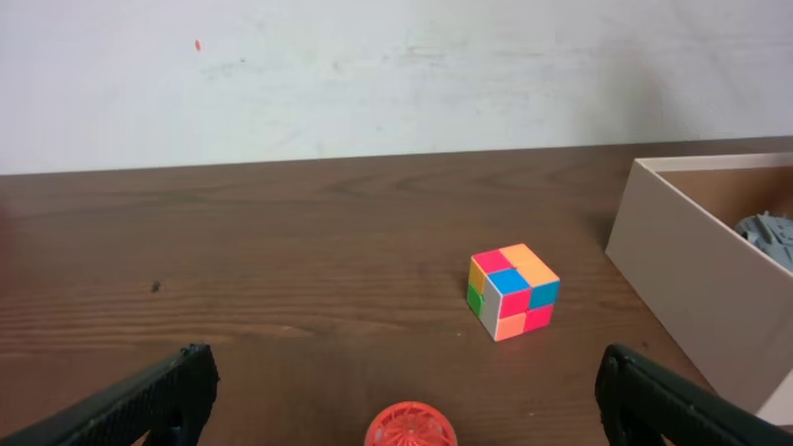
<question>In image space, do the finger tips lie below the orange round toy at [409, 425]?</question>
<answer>No</answer>
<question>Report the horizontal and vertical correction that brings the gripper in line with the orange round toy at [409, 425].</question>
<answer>0.2 in right, 5.2 in down</answer>
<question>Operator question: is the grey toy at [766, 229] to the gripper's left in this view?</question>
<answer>No</answer>
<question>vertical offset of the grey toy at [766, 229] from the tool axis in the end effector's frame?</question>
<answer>2.7 in down</answer>
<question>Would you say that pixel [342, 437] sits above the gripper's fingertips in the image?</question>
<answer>No</answer>
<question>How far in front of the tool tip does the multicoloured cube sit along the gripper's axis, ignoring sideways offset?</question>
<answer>6.8 in</answer>
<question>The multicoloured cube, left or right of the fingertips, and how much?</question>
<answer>3.3 in right</answer>
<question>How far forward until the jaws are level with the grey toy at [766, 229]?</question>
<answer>8.1 in</answer>
